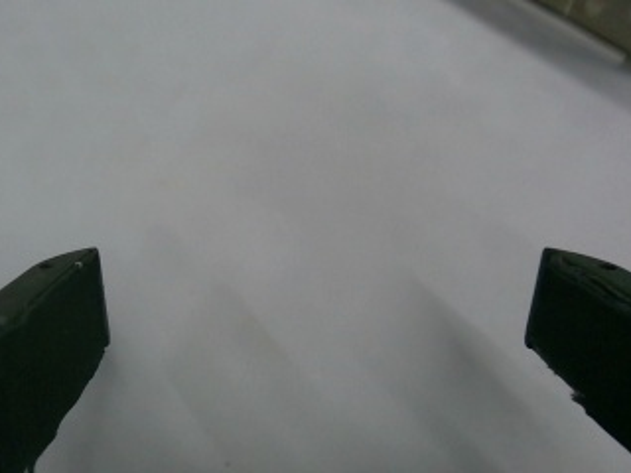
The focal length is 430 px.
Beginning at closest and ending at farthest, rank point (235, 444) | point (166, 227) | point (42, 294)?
point (42, 294) < point (235, 444) < point (166, 227)

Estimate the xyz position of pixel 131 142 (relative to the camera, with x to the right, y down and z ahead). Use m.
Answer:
(-0.059, -0.030, 0.132)

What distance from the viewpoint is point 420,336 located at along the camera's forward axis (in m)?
0.113

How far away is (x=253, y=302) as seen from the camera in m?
0.113

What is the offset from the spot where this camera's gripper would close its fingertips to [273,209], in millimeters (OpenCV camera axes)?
(-11, -14, 13)

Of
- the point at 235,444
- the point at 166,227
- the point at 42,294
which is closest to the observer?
the point at 42,294

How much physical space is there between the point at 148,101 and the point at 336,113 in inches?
2.48

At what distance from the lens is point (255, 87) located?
145mm

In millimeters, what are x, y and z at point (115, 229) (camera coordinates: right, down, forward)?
(-58, -2, 119)

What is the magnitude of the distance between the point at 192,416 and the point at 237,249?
0.045m

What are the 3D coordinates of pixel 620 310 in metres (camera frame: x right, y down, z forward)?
(0.046, 0.011, 0.069)

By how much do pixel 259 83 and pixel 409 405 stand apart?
110 mm

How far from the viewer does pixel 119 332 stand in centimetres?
10.7

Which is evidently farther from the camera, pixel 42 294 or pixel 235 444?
pixel 235 444

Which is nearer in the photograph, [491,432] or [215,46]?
[491,432]

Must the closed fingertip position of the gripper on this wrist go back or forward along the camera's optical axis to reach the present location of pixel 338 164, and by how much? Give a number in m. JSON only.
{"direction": "forward", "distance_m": 0.021}

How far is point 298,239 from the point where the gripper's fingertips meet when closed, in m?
0.011

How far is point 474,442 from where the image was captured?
10.3 centimetres

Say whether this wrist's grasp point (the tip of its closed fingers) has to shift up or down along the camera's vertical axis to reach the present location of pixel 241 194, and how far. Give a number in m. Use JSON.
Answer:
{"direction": "up", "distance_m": 0.019}

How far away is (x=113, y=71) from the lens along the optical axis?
14.4cm

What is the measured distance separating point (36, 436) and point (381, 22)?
0.163 m

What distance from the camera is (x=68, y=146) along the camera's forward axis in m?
0.130

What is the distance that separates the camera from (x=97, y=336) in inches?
3.08

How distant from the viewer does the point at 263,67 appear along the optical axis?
5.86 inches

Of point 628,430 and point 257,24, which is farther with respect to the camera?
point 257,24

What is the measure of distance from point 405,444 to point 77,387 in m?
0.073

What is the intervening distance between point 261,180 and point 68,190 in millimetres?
59
